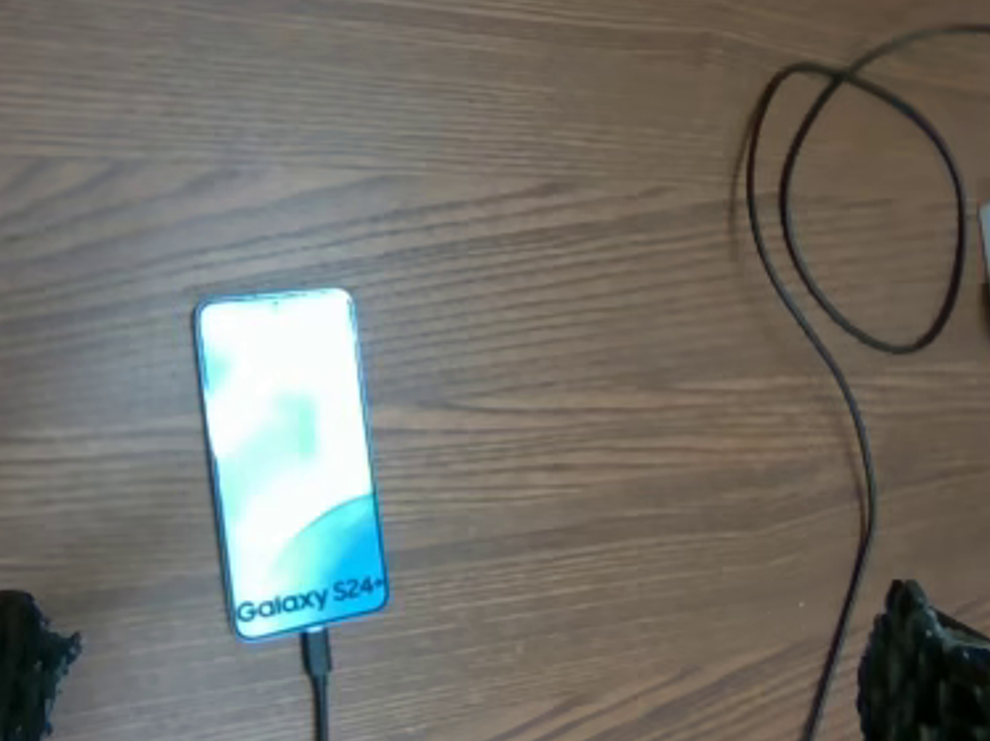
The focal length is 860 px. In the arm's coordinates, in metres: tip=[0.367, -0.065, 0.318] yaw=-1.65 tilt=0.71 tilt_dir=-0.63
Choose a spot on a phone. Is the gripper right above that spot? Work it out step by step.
Phone: at (276, 337)
Spot straight below the gripper: (169, 493)
Gap right in the picture ≈ 0.043 m
Gap up in the picture ≈ 0.074 m
Picture right, in the arm's axes = (cos(yaw), sin(yaw)) = (cos(-1.65), sin(-1.65)) = (-0.079, -0.997)
Picture up, in the arm's axes = (-sin(yaw), cos(yaw)) = (0.997, -0.079)
Move = gap right × picture right + gap up × picture up = 0.043 × (-0.079, -0.997) + 0.074 × (0.997, -0.079) = (0.070, -0.049) m
Target = tip + move = (0.367, -0.065) + (0.070, -0.049) = (0.437, -0.114) m
Length of the move = √(0.070² + (-0.049)²) = 0.085 m
Lined up (within 0.02 m)? 0.085 ≥ 0.02, so no
